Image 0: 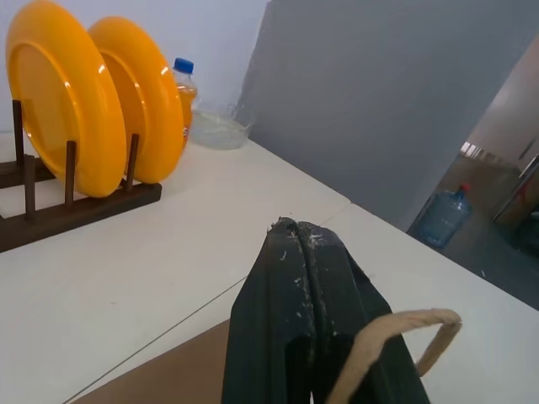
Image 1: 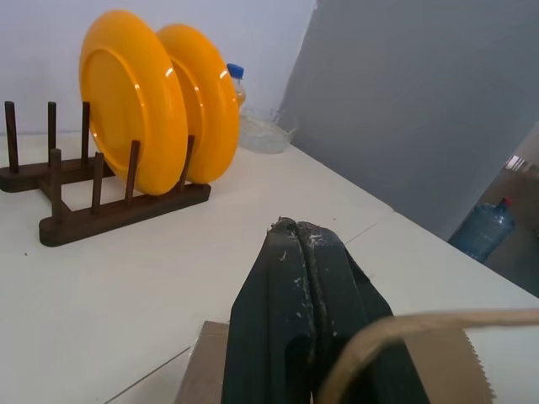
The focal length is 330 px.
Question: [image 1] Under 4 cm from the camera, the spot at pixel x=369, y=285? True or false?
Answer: False.

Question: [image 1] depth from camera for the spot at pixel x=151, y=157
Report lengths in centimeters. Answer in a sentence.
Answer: The distance from the camera to the spot at pixel x=151, y=157 comes out to 34.5 cm.

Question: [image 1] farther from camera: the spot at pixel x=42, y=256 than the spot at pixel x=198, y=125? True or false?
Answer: False.

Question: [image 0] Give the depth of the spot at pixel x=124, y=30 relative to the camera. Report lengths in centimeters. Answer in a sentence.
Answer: The range from the camera to the spot at pixel x=124, y=30 is 33.9 cm.

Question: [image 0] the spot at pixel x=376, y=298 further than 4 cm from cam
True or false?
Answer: True.

